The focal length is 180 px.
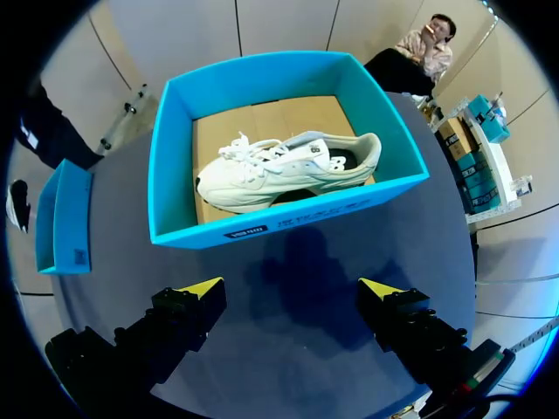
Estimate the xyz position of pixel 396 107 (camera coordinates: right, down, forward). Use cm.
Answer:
(31.5, -32.1, 41.7)

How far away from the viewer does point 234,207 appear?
0.914ft

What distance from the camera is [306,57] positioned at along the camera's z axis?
0.259 metres

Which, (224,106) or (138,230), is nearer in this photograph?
(138,230)

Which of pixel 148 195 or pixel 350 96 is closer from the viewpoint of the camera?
pixel 148 195

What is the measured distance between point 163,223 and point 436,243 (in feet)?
1.727

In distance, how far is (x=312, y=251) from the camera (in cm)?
31.4

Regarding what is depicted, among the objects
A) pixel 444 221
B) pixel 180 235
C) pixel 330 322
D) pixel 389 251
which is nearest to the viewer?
pixel 180 235

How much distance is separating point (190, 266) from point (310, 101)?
1.438 ft

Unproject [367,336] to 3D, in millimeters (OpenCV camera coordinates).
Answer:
(150, 242, 284)

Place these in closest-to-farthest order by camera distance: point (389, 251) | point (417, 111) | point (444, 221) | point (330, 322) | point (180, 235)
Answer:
1. point (180, 235)
2. point (330, 322)
3. point (389, 251)
4. point (444, 221)
5. point (417, 111)

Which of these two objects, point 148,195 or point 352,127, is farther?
point 352,127

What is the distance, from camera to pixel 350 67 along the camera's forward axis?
27.6 cm

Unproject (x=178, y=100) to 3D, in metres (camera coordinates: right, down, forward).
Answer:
(-0.224, -0.225, 0.261)

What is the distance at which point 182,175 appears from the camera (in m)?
0.271

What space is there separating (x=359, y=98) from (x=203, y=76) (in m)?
0.307

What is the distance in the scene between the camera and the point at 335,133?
1.192 feet

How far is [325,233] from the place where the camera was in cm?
32.2

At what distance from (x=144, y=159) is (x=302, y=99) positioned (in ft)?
1.350

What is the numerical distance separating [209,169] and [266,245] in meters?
0.159

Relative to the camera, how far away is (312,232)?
12.61 inches

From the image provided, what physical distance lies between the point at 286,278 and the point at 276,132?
285 millimetres

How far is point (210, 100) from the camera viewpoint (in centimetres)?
30.8
